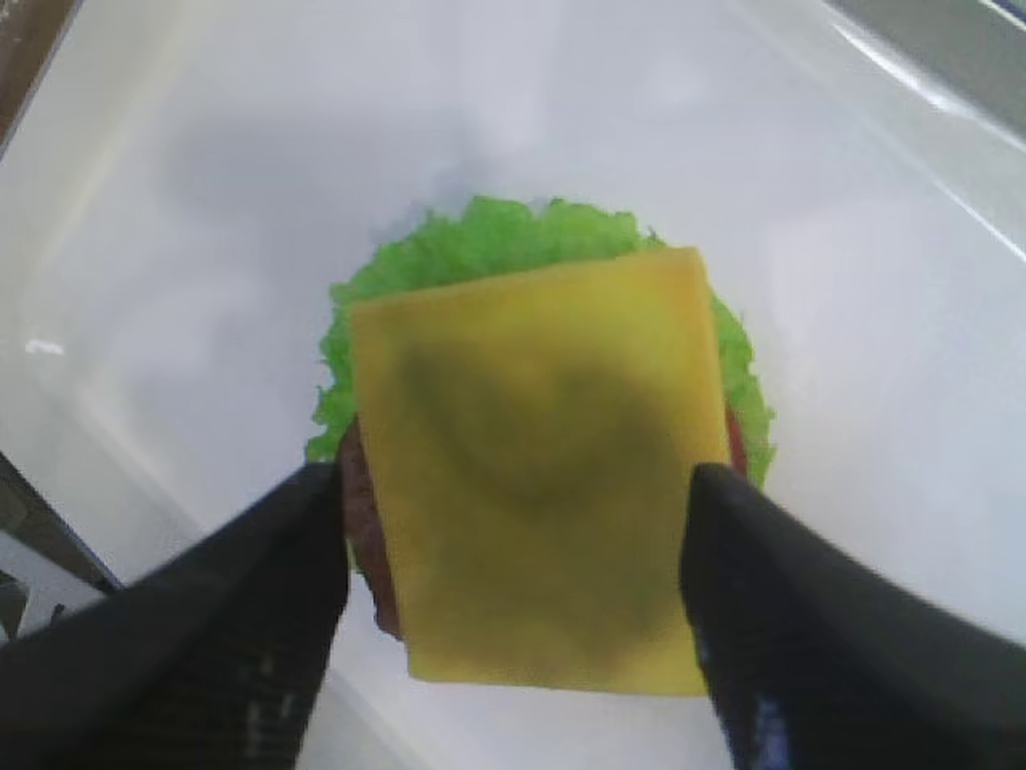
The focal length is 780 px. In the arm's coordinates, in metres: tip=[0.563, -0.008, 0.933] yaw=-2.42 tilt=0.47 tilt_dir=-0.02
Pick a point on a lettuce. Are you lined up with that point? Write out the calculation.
Lettuce: at (528, 225)
Spot straight below the gripper: (589, 466)
Error right in the picture ≈ -0.023 m
Error up in the picture ≈ 0.054 m
Picture right, in the arm's axes = (cos(yaw), sin(yaw)) = (cos(-2.42), sin(-2.42)) = (-0.751, -0.661)
Picture up, in the arm's axes = (-sin(yaw), cos(yaw)) = (0.661, -0.751)
Move = error right · picture right + error up · picture up = -0.023 · (-0.751, -0.661) + 0.054 · (0.661, -0.751) = (0.053, -0.025) m
New position = tip + move = (0.563, -0.008) + (0.053, -0.025) = (0.616, -0.033) m
Distance to move = √(0.053² + (-0.025)²) = 0.059 m
Lined up (within 0.02 m)? 0.059 ≥ 0.02, so no
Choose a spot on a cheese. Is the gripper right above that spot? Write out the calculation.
Cheese: at (545, 466)
Spot straight below the gripper: (589, 466)
Error right in the picture ≈ -0.010 m
Error up in the picture ≈ -0.001 m
Picture right, in the arm's axes = (cos(yaw), sin(yaw)) = (cos(-2.42), sin(-2.42)) = (-0.751, -0.661)
Picture up, in the arm's axes = (-sin(yaw), cos(yaw)) = (0.661, -0.751)
Move = error right · picture right + error up · picture up = -0.010 · (-0.751, -0.661) + (-0.001) · (0.661, -0.751) = (0.007, 0.007) m
New position = tip + move = (0.563, -0.008) + (0.007, 0.007) = (0.570, -0.001) m
Distance to move = √(0.007² + 0.007²) = 0.010 m
Lined up (within 0.02 m)? 0.010 < 0.02, so yes
